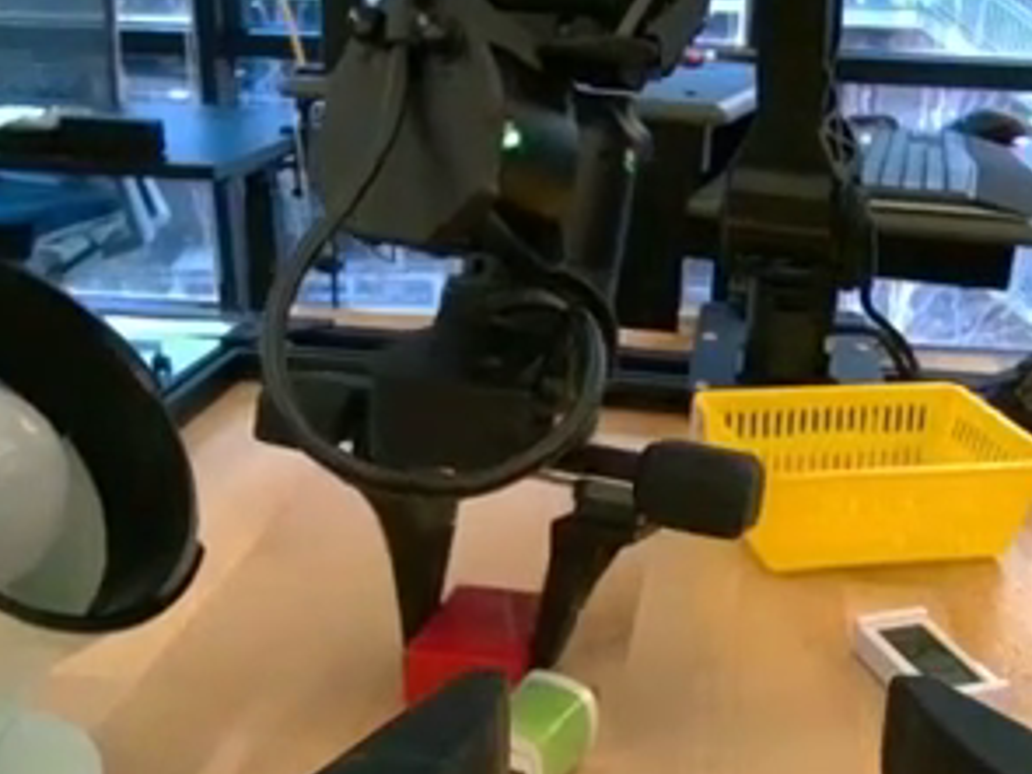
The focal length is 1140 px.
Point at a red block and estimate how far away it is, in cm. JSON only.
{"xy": [474, 639], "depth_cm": 42.3}
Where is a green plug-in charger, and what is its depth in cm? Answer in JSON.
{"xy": [550, 709], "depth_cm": 38.9}
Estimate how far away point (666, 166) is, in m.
1.053
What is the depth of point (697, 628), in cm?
49.7
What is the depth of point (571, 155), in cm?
36.3
